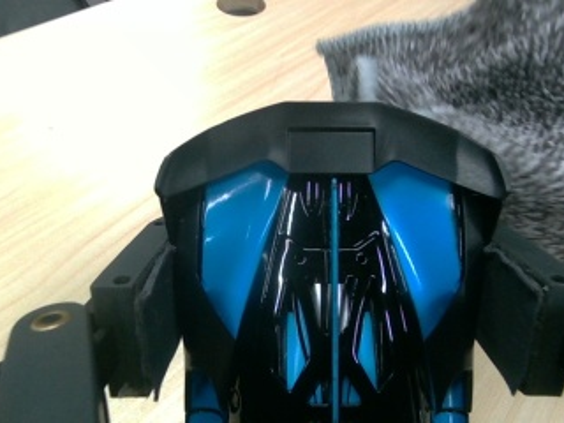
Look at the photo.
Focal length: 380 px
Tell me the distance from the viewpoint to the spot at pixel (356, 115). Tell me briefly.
Roughly 73 mm.
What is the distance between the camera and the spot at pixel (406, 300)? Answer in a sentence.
It's 73 mm away.
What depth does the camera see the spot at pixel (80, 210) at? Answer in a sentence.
It's roughly 229 mm from the lens.
